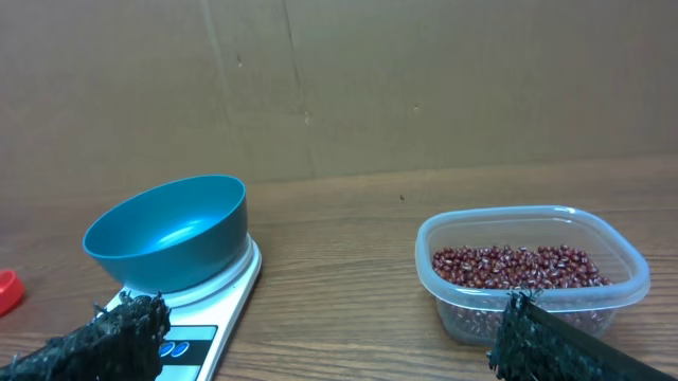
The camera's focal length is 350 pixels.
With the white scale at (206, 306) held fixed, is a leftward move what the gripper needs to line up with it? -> yes
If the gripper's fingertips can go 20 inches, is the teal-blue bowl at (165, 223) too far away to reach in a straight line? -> no
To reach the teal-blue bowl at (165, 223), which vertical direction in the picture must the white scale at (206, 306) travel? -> up
